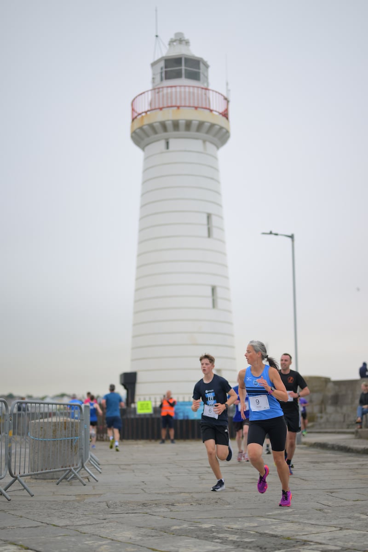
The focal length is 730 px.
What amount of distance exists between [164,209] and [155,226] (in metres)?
0.75

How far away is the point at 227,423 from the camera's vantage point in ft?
33.9

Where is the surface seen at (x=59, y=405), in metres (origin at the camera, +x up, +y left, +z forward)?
(-2.03, 1.95, 11.48)

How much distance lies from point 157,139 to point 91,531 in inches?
997

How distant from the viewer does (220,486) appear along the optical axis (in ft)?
32.0

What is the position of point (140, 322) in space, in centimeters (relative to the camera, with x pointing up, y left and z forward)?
(-185, 174, 2934)

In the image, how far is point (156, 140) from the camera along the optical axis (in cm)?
3073

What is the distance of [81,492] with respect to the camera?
33.1ft

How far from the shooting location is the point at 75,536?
21.0ft

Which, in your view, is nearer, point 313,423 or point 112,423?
point 112,423

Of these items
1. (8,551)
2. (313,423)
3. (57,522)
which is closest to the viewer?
(8,551)

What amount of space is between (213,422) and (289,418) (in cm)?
165

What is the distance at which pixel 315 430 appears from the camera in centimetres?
2739

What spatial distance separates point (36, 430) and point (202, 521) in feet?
15.8

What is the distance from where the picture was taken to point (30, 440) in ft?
35.8

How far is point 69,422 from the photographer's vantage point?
11711 mm

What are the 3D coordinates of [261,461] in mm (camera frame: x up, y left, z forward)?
(-2048, -855, 8102)

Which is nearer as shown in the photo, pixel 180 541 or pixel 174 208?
pixel 180 541

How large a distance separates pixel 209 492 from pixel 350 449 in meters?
7.50

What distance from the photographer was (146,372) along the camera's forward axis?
28625mm

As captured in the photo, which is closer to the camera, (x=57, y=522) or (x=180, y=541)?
(x=180, y=541)

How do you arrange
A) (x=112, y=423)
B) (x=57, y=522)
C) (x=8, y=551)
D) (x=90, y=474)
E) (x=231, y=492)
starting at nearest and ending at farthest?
1. (x=8, y=551)
2. (x=57, y=522)
3. (x=231, y=492)
4. (x=90, y=474)
5. (x=112, y=423)

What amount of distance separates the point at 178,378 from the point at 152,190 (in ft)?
25.5
